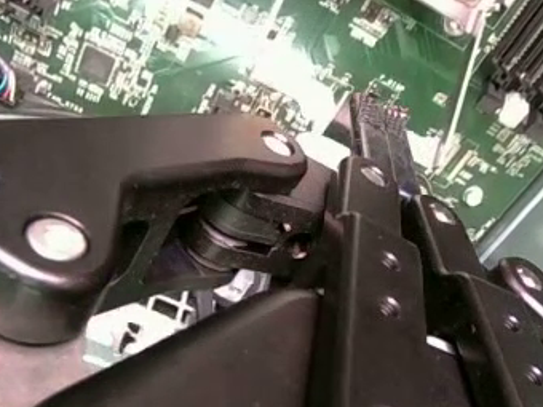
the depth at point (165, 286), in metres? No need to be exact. 0.11 m
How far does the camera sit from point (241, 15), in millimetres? 218 mm
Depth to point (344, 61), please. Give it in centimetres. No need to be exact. 22 cm
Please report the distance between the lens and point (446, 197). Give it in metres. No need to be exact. 0.25 m
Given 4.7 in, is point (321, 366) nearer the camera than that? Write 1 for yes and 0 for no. 1
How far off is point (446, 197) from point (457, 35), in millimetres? 65 mm
